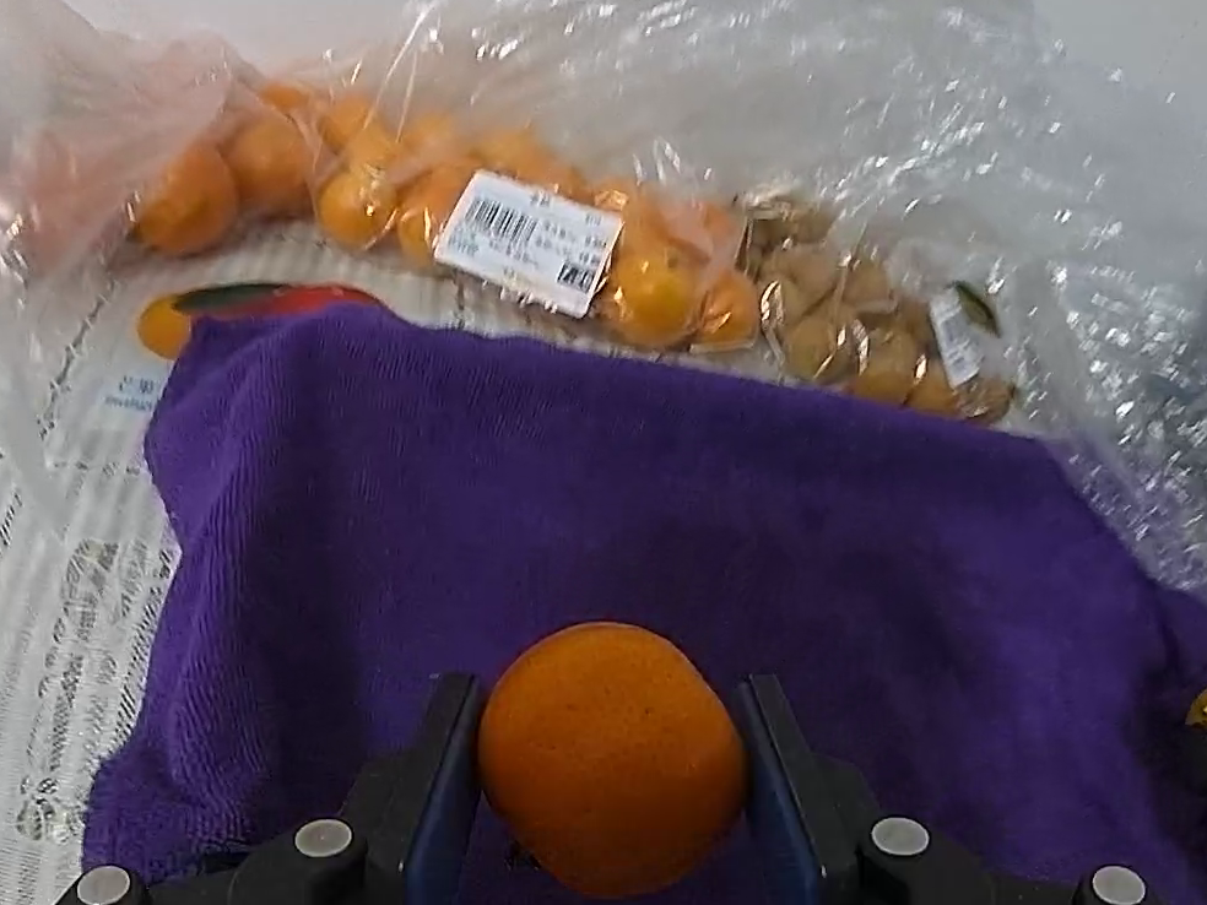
Input: A card covers exactly one half of the image, right or left. Which half must it be if the part of the purple towel at (x=391, y=500) is hidden?
(A) left
(B) right
Output: A
Input: Viewed in portrait after an anticlockwise quarter-turn, does the purple towel at (x=391, y=500) lie toward the top or bottom?
(A) top
(B) bottom
Output: B
